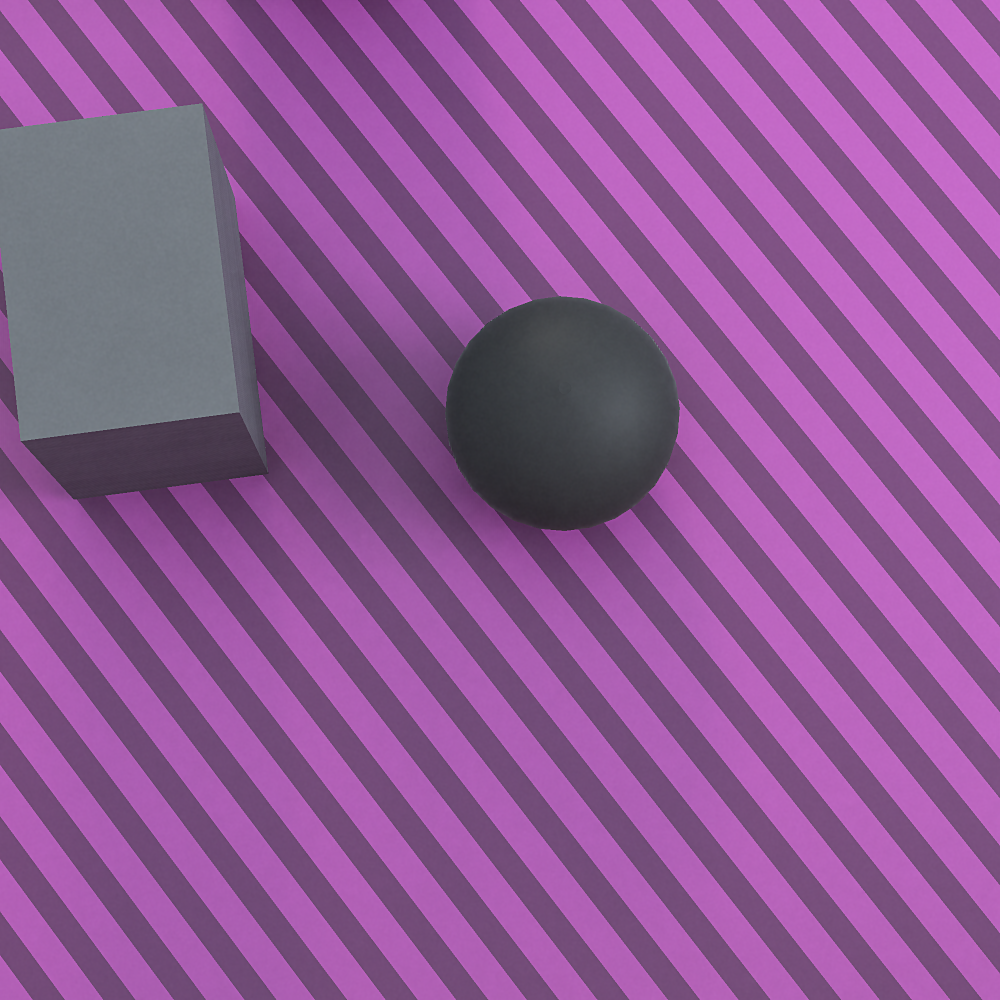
**What distance is the block near x=128, y=303 from the camera at? Use mm. A rough figure will do.**
448

**Find the depth of the ball near x=562, y=413. Use mm. A rough figure will do.**
459

**Give the 3D distance separating the surface at x=478, y=370 and the ball near x=562, y=413. Use mm. A rough figure will do.**
19

